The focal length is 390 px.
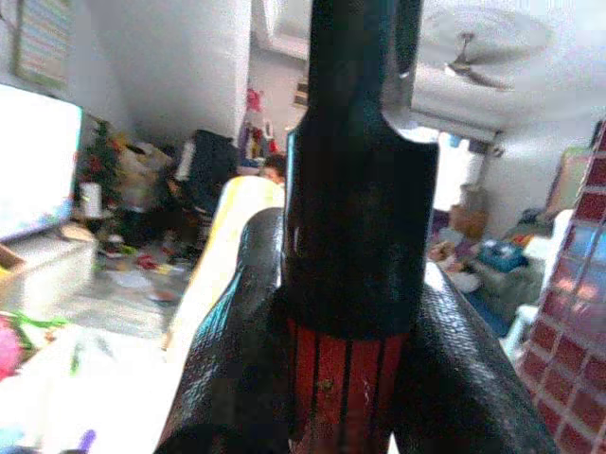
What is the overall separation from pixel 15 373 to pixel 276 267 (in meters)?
1.005

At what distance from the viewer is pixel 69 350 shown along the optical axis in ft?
3.200

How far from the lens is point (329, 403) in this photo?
0.209ft

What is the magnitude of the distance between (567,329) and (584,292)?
5.4 centimetres

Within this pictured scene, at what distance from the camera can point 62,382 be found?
0.987 meters

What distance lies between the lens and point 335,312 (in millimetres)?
58

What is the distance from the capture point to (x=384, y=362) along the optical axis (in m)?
0.061

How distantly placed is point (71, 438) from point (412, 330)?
1.365 metres

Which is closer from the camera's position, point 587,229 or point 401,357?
point 401,357

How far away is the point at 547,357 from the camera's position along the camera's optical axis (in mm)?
531

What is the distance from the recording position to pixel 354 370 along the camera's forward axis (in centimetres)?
6.1

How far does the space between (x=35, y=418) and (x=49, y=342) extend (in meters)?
0.256

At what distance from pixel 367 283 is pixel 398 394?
0.021 meters

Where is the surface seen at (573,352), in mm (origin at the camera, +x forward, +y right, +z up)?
(493, 343, -163)

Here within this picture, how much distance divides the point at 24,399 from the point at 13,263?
31.8cm

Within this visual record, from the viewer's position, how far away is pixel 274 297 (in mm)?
64

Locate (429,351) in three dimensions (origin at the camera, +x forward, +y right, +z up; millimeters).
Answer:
(57, 18, -19)

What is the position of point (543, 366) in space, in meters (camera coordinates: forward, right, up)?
(0.533, 0.330, -0.196)

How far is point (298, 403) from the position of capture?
0.217 ft

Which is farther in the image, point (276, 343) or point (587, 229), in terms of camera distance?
point (587, 229)

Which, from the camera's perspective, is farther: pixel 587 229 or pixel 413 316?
pixel 587 229
